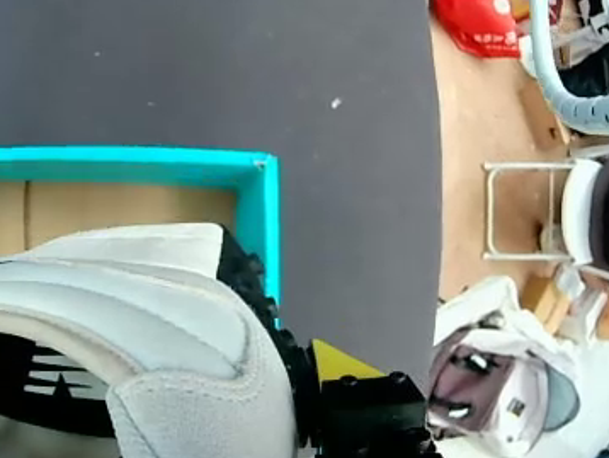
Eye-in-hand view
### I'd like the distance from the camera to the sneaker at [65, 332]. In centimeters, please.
The sneaker at [65, 332] sits about 6.0 centimeters away.

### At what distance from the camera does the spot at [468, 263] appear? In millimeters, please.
Its depth is about 1378 millimeters.

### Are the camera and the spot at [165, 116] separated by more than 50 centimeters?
no

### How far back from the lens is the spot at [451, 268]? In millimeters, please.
About 1351 millimeters.

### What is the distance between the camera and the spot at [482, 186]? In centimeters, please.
Close to 138.2 centimeters.

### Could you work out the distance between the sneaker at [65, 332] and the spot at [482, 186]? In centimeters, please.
I get 155.7 centimeters.

